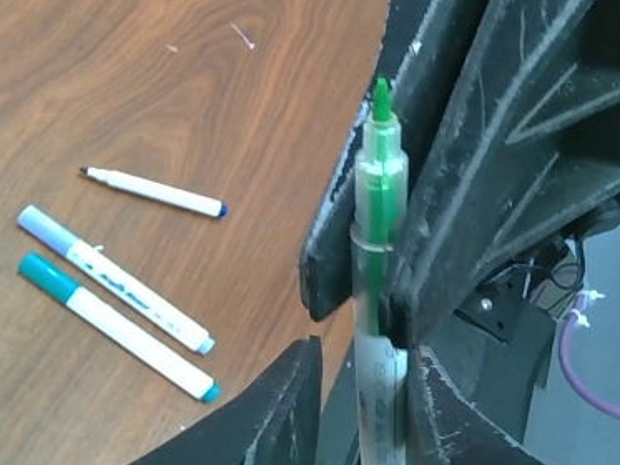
[request] Guess how far the surface at column 251, row 238 is from the lens.
[a] 43.0 centimeters [b] 89.7 centimeters
[reply] [a] 43.0 centimeters
[request] Guess how far the surface at column 587, row 185 is from the lens.
[a] 8.3 centimeters [b] 5.0 centimeters [c] 13.6 centimeters
[reply] [c] 13.6 centimeters
[request] Guess how far the surface at column 268, row 117 is from the lens.
[a] 48.2 centimeters [b] 31.1 centimeters
[reply] [a] 48.2 centimeters
[request] Guess how far the surface at column 19, row 417 is from the lens.
[a] 144.5 centimeters [b] 15.4 centimeters [c] 68.6 centimeters [d] 32.5 centimeters
[reply] [d] 32.5 centimeters
[request] Guess how far the surface at column 406, row 98 is from the lens.
[a] 10.7 centimeters [b] 20.6 centimeters [c] 5.6 centimeters
[reply] [a] 10.7 centimeters
[request] Guess how far the surface at column 476, row 47 is from the lens.
[a] 5.4 centimeters [b] 10.6 centimeters
[reply] [b] 10.6 centimeters
